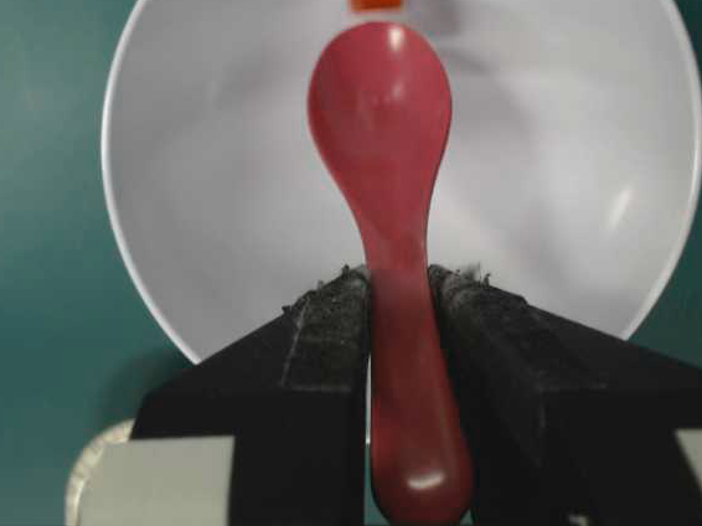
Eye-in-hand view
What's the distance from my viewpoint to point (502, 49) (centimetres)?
25.8

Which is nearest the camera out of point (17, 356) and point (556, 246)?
point (556, 246)

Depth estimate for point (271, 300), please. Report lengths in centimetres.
25.4

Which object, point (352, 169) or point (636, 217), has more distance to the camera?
point (636, 217)

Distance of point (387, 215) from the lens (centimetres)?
16.2

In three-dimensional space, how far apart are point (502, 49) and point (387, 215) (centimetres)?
12.0

